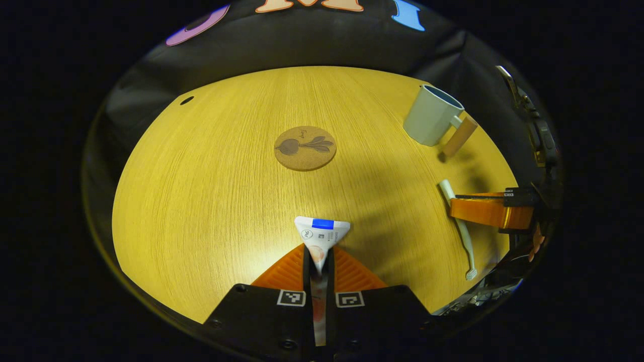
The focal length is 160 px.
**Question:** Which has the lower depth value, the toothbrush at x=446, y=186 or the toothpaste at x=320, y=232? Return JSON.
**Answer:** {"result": "toothpaste"}

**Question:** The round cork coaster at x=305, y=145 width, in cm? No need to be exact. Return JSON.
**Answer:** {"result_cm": 8}

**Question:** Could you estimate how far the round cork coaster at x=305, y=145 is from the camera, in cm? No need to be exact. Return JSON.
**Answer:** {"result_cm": 21}

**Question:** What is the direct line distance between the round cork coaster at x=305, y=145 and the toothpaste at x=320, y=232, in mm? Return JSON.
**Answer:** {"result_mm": 132}

